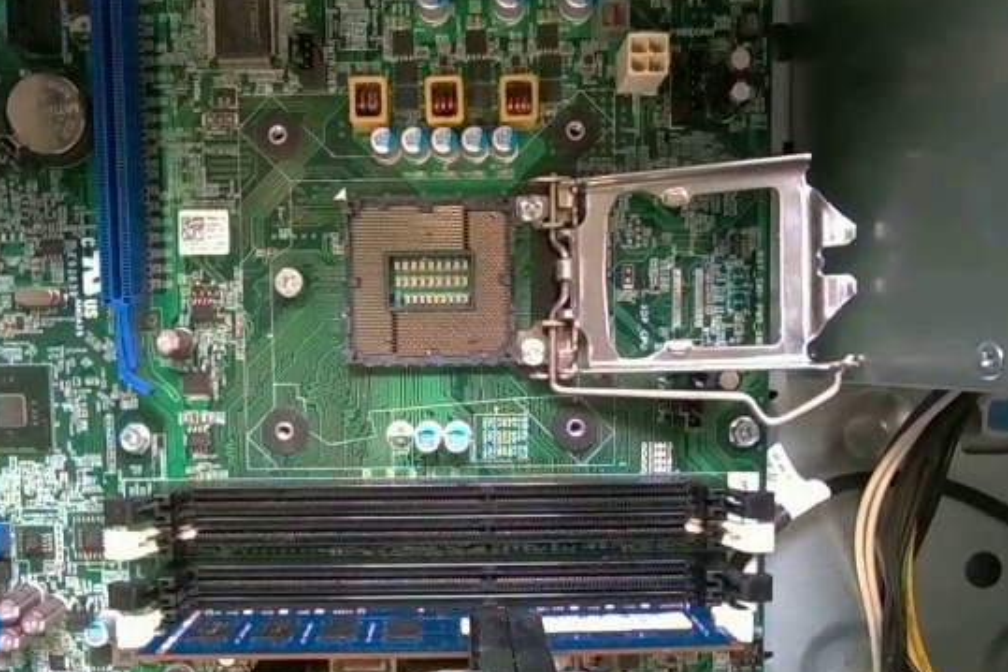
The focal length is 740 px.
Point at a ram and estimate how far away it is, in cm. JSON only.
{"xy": [345, 631], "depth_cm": 17.0}
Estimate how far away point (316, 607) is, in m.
0.187
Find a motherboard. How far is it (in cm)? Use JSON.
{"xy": [249, 362], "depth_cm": 19.1}
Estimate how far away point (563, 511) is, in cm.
18.8
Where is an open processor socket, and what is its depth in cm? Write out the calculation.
Location: (425, 283)
Edges: (350, 283), (511, 283)
Size in pixels = 511 − 350 = 161 px
Actual size ≈ 4.0 cm
Distance = focal length × actual size ÷ size in pixels = 740 × 4.0 ÷ 161 = 18.4 cm
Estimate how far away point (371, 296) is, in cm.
18.7
